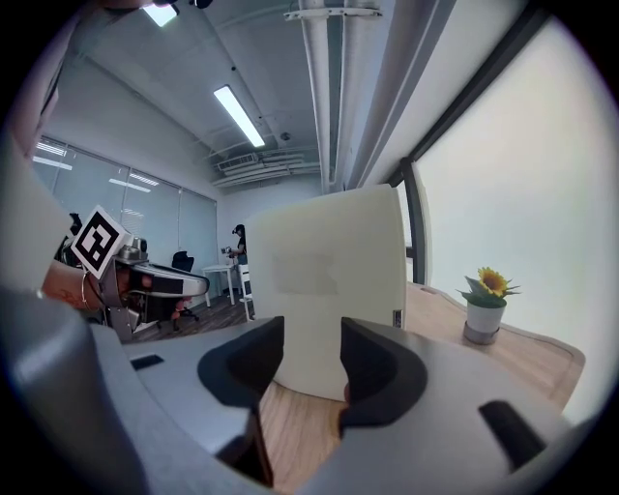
Q1. Along the viewing direction, how far away is point (219, 257)? Tell me briefly.
A1. Along the camera's viewing axis, point (219, 257) is 3276 mm out.

Q2. Along the viewing direction, how far away is point (293, 116)? Tell me briefly.
A2. Along the camera's viewing axis, point (293, 116) is 2065 mm out.

Q3. Along the viewing direction, how far away is point (336, 246)? Tell me briefly.
A3. Along the camera's viewing axis, point (336, 246) is 176 mm out.

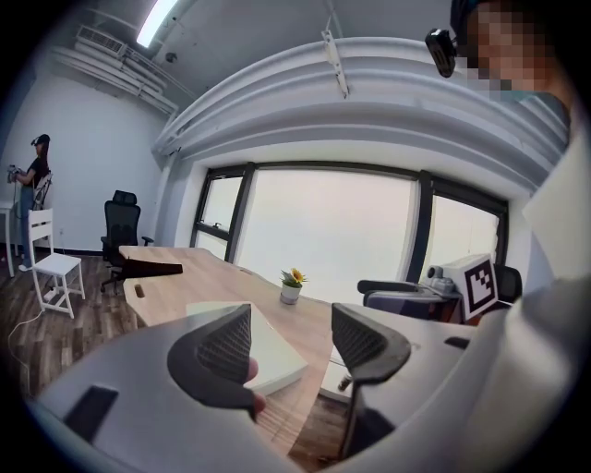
Q4. Along the viewing direction, how far away is point (211, 172)? Tell me briefly.
A4. Along the camera's viewing axis, point (211, 172) is 1874 mm out.

Q5. Along the viewing direction, how far away is point (271, 168)? Tell me briefly.
A5. Along the camera's viewing axis, point (271, 168) is 1457 mm out.

Q6. Along the viewing direction, how far away is point (203, 155)? Tell me briefly.
A6. Along the camera's viewing axis, point (203, 155) is 1562 mm out.

